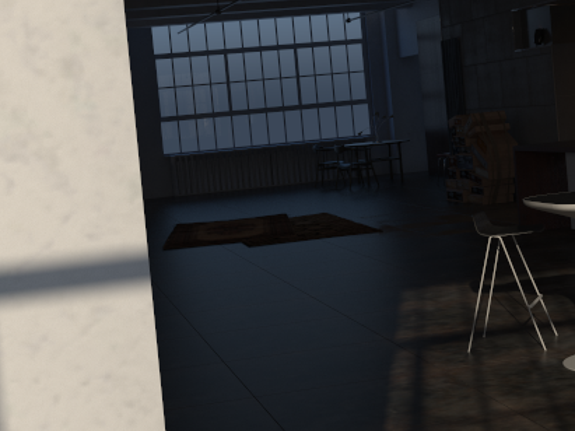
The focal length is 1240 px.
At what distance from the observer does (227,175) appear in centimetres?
2619

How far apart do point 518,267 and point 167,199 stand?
15077 millimetres

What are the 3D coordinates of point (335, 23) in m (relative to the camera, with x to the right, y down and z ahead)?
(1.03, -4.19, 26.81)

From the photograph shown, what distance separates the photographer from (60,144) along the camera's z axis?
4.63ft

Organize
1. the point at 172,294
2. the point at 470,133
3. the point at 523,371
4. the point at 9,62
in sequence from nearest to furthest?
1. the point at 9,62
2. the point at 523,371
3. the point at 172,294
4. the point at 470,133

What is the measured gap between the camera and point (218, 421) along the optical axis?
6.48 meters

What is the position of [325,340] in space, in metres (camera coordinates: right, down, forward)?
(0.26, 0.85, 8.42)

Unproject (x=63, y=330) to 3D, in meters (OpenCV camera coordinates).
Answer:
(-0.25, 0.13, 1.42)

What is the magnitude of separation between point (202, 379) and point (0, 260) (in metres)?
6.23

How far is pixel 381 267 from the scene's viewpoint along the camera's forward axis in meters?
11.8

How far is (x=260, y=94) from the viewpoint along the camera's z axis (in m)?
26.6

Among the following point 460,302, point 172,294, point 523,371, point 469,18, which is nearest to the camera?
point 523,371

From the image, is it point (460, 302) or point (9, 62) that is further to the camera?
point (460, 302)

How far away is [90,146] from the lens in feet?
4.65

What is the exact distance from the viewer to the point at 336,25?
26.8m

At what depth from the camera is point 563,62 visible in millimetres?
16463

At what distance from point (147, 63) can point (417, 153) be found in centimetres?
610

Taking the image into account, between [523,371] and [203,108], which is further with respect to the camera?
[203,108]

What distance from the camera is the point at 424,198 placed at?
19.6m

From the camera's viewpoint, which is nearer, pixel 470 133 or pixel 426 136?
pixel 470 133

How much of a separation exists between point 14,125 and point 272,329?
7716 mm

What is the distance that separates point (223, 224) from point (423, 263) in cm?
642

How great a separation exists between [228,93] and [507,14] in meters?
9.72
